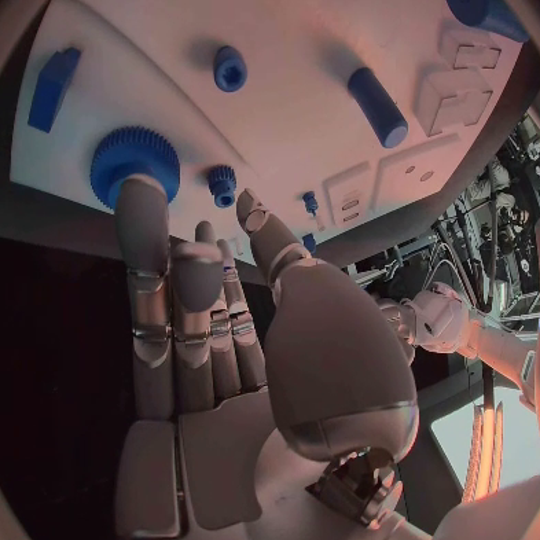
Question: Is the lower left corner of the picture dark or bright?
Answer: Dark

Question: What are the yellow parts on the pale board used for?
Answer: The parts on the pale board are blue, not yellow, and the picture doesn't show what they are used for.

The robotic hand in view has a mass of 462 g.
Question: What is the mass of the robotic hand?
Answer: The robotic hand has a mass of 462 g.

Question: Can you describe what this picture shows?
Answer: A grey robotic hand reaches toward a pale board holding a toothed wheel, cylinders and other blue parts, with cables and machinery in the background at the right.

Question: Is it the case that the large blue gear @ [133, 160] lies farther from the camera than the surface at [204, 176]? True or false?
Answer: False

